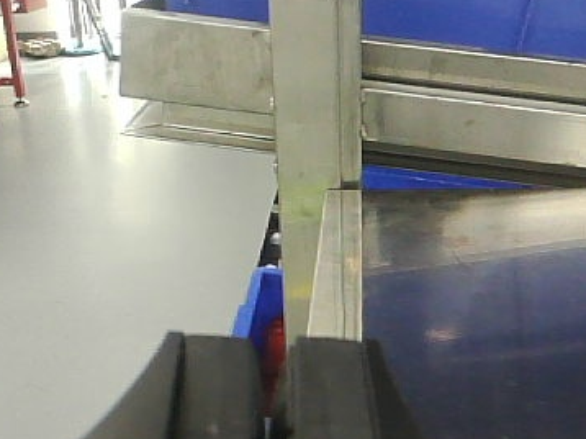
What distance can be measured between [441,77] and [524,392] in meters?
0.35

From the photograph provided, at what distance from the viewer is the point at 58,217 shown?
2237 mm

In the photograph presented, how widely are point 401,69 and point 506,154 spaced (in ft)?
0.34

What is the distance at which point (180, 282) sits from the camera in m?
1.93

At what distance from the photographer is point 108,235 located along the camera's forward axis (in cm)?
212.0

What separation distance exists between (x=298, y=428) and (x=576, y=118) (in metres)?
0.55

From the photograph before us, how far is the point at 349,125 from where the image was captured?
23.44 inches

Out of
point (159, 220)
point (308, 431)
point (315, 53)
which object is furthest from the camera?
point (159, 220)

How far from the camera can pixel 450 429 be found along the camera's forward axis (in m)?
0.32

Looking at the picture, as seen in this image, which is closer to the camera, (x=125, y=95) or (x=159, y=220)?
(x=125, y=95)

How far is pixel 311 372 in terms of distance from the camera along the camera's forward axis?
0.339 ft

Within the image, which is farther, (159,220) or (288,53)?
(159,220)

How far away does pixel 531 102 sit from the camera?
2.003 ft

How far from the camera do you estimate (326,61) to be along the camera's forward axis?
0.58 m

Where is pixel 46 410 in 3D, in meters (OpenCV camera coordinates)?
(-0.445, 0.345, 1.440)

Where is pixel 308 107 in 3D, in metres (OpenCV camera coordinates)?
(0.011, -0.082, 0.589)

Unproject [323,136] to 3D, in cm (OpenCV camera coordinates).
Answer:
(2.2, -6.1, 59.8)

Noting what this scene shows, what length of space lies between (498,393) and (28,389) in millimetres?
1328

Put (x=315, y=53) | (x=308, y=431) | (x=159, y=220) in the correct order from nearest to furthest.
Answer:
1. (x=308, y=431)
2. (x=315, y=53)
3. (x=159, y=220)

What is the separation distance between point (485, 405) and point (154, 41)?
41.2cm

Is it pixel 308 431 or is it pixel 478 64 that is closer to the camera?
pixel 308 431

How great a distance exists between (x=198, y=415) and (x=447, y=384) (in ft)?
0.84

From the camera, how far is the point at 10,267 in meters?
1.96
